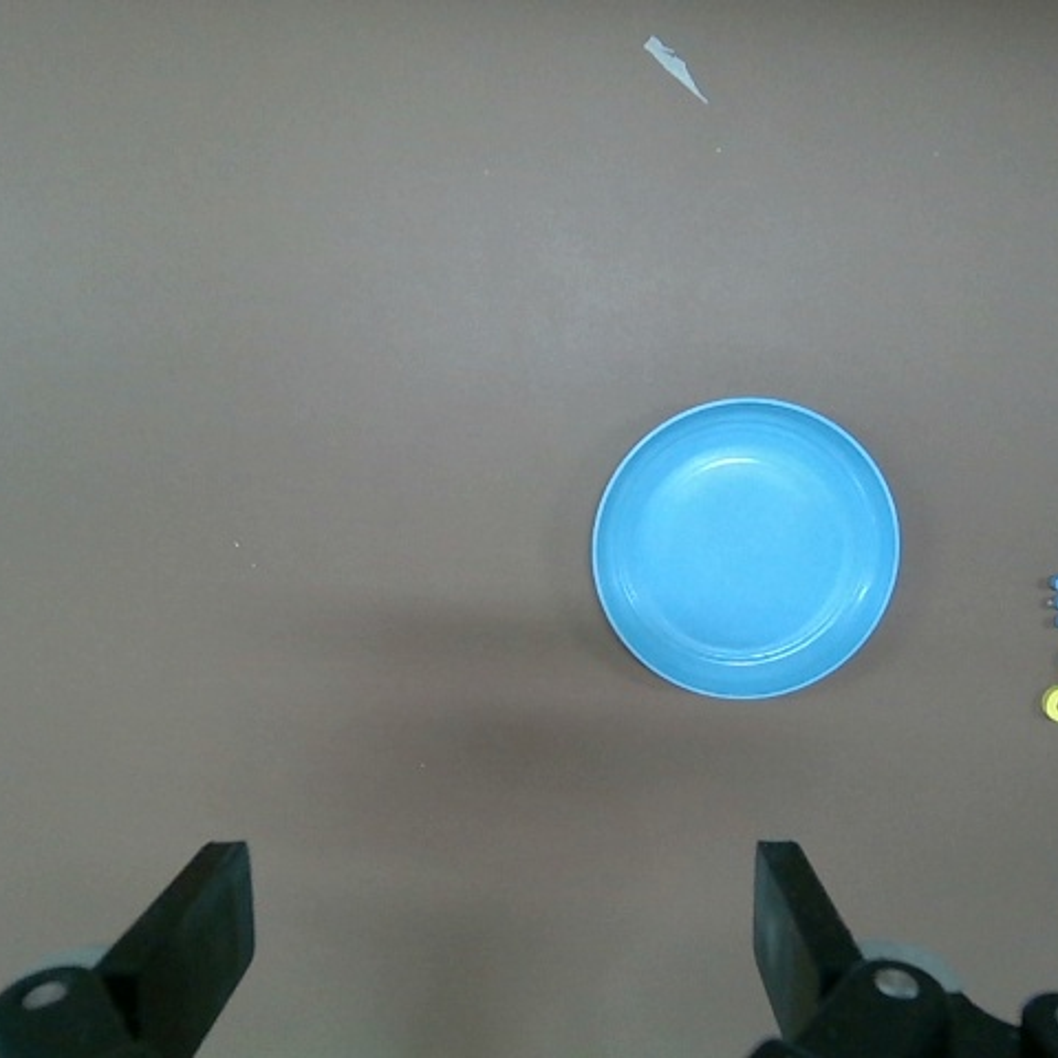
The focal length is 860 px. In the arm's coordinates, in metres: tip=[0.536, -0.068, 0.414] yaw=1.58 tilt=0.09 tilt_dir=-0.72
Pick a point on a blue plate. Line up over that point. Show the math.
Blue plate: at (746, 534)
Spot straight below the gripper: (583, 533)
Offset right in the picture ≈ 0.108 m
Offset up in the picture ≈ -0.001 m
Picture right, in the arm's axes = (cos(yaw), sin(yaw)) = (cos(1.58), sin(1.58)) = (-0.009, 1.000)
Picture up, in the arm's axes = (-sin(yaw), cos(yaw)) = (-1.000, -0.009)
Move = offset right * picture right + offset up * picture up = 0.108 * (-0.009, 1.000) + (-0.001) * (-1.000, -0.009) = (0.000, 0.108) m
Goal = tip + move = (0.536, -0.068) + (0.000, 0.108) = (0.536, 0.040) m
Length of the move = sqrt(0.000^2 + 0.108^2) = 0.108 m
Lined up before moving (within 0.02 m)? 0.108 >= 0.02, so no
